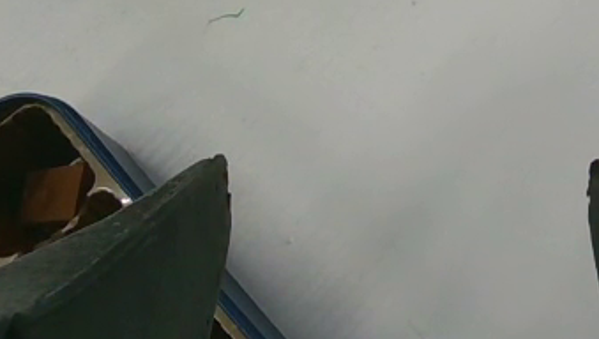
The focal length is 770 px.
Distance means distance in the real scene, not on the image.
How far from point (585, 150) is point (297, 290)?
13.1 cm

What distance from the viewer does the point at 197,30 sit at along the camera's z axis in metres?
0.35

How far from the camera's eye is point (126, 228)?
10.9cm

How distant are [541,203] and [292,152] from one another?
106 mm

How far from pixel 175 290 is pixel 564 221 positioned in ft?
0.73

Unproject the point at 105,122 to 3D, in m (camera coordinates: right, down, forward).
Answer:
(-0.081, -0.021, 0.341)

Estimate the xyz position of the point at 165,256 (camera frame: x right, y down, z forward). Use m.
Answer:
(-0.019, 0.012, 0.115)

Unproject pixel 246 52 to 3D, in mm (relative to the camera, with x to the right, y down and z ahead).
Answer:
(-22, -52, 341)

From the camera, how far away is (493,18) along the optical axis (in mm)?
330

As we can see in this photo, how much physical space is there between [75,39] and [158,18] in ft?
0.12

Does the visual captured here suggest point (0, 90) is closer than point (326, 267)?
No

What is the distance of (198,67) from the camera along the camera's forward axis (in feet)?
1.12

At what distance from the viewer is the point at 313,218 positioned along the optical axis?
31.8 cm

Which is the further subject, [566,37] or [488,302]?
[566,37]

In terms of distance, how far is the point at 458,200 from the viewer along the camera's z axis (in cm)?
31.1

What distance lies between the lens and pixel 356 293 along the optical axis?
307 mm

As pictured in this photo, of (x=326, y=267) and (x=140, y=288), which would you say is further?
(x=326, y=267)

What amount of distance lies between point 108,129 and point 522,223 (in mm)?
178

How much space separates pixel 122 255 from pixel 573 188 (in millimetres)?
245

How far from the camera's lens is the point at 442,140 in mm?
318

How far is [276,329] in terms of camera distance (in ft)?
1.00

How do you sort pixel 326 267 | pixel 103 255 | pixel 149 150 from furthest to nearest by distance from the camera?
1. pixel 149 150
2. pixel 326 267
3. pixel 103 255

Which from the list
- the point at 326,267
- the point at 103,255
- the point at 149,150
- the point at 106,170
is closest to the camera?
the point at 103,255
